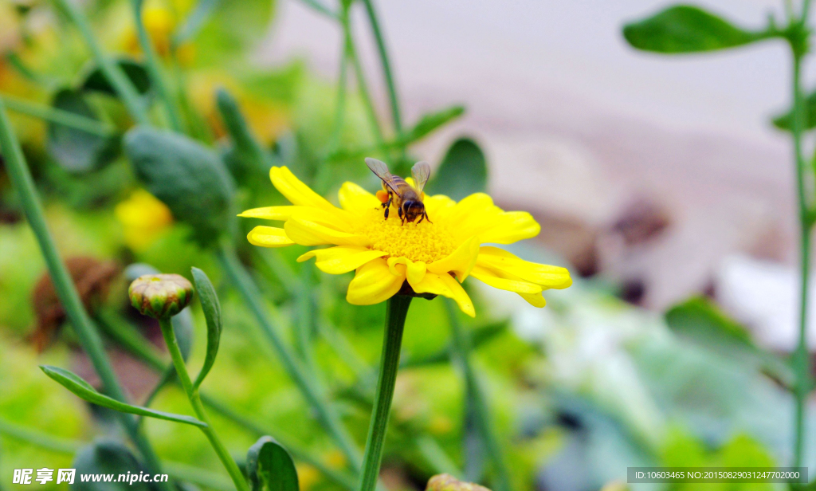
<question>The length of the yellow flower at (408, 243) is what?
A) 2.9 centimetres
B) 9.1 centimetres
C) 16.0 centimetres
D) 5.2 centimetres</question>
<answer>D) 5.2 centimetres</answer>
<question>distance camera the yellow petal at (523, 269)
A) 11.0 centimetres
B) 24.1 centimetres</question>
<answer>A) 11.0 centimetres</answer>
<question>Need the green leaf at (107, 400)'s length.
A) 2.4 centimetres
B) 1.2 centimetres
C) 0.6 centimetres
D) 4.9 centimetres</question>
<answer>A) 2.4 centimetres</answer>
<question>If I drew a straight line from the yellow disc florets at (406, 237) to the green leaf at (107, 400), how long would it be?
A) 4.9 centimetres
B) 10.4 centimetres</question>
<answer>A) 4.9 centimetres</answer>
